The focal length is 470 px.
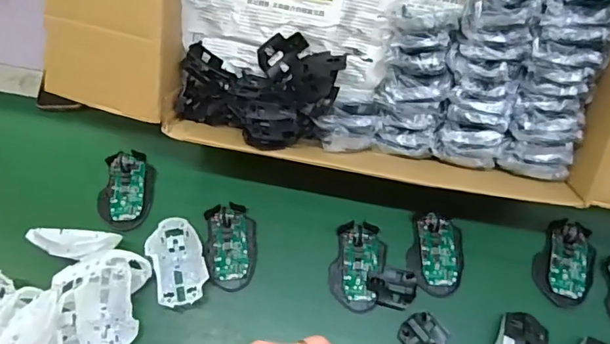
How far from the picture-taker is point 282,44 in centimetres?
58.9

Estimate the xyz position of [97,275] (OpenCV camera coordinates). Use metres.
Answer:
(-0.252, 0.125, 0.574)

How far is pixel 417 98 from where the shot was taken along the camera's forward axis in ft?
1.84

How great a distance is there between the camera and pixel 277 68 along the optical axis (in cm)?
60.6

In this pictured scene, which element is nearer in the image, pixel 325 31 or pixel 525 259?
pixel 325 31

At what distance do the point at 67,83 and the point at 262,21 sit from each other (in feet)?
0.82

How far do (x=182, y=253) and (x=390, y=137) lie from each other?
1.013 ft

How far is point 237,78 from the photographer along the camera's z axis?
60.3cm

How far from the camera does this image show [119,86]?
558mm

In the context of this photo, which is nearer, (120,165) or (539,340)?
(539,340)

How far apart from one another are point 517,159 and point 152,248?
464 mm

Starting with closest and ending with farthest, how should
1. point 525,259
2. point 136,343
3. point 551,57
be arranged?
point 551,57 < point 136,343 < point 525,259

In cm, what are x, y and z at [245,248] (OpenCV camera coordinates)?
(-8.0, 10.2, 63.5)

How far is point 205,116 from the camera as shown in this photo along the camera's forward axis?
0.59m

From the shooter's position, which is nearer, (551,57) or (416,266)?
(551,57)

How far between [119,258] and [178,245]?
0.07 metres

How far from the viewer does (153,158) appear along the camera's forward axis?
2.303ft

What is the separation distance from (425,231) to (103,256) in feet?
1.36

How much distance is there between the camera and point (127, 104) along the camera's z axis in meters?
0.56

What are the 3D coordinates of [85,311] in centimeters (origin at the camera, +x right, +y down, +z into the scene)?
(-26.1, 16.6, 56.3)

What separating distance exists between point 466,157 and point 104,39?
1.465 ft

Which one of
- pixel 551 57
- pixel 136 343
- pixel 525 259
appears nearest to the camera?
pixel 551 57

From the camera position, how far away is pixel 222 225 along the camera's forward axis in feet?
2.10
